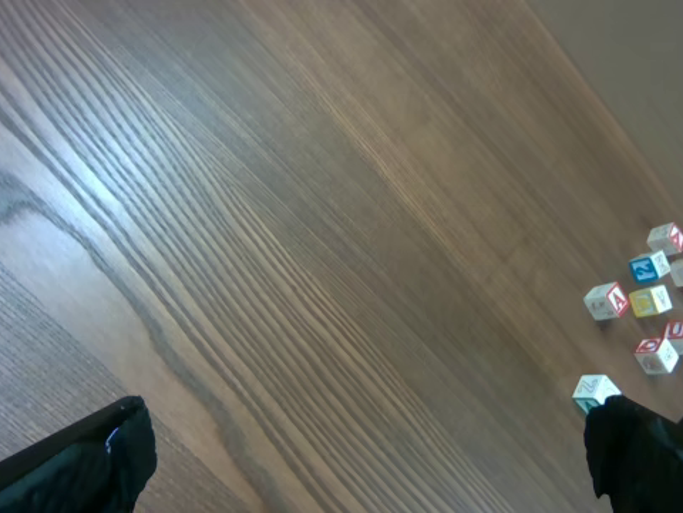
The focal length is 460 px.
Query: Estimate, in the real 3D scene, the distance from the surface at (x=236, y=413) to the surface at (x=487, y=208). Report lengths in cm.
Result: 31.4 cm
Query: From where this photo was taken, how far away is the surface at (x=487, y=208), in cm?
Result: 47.7 cm
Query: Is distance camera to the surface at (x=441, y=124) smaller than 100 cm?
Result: yes
